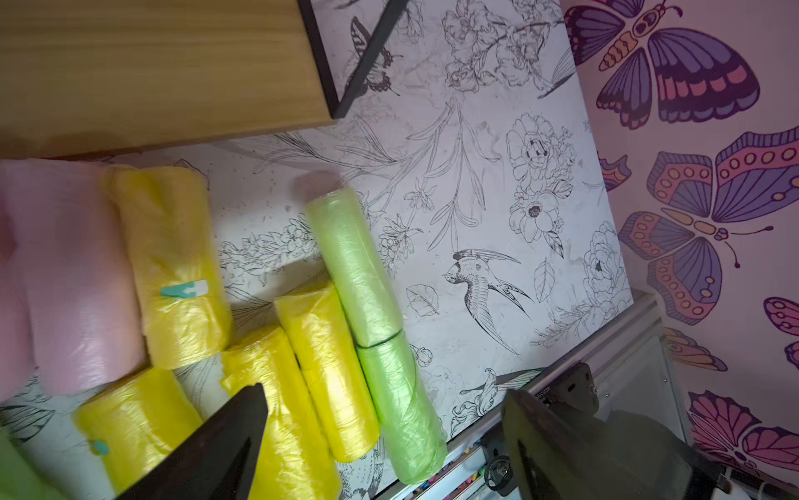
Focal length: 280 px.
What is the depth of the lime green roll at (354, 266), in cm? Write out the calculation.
True size ~ 13.2 cm
Edge pixels: (327, 194), (383, 341)
Size in the image = sqrt((383 - 327)**2 + (341 - 194)**2) = 157 px
Distance from the camera = focal length * true size / size in the image = 280 * 13.2 / 157 = 23.5 cm
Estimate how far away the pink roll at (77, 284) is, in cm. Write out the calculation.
True size ~ 13.6 cm
Edge pixels: (56, 161), (95, 385)
Size in the image = sqrt((95 - 56)**2 + (385 - 161)**2) = 227 px
Distance from the camera = focal length * true size / size in the image = 280 * 13.6 / 227 = 16.8 cm
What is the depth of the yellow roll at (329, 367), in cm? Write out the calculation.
True size ~ 14.3 cm
Edge pixels: (303, 293), (362, 456)
Size in the image = sqrt((362 - 303)**2 + (456 - 293)**2) = 173 px
Distance from the camera = focal length * true size / size in the image = 280 * 14.3 / 173 = 23.1 cm
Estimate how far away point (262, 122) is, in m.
0.26
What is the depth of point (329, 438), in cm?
24.0
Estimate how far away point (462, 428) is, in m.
0.33
